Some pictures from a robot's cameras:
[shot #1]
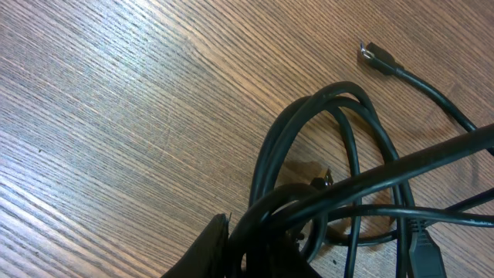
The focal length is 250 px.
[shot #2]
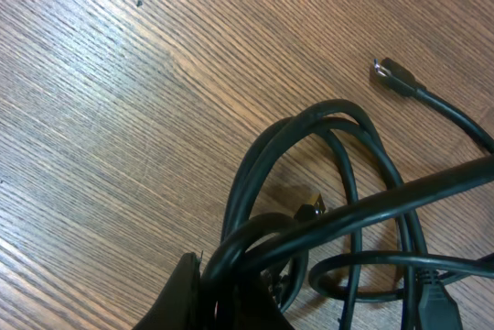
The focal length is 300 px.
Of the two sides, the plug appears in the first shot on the right.
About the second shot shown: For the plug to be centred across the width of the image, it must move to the left.
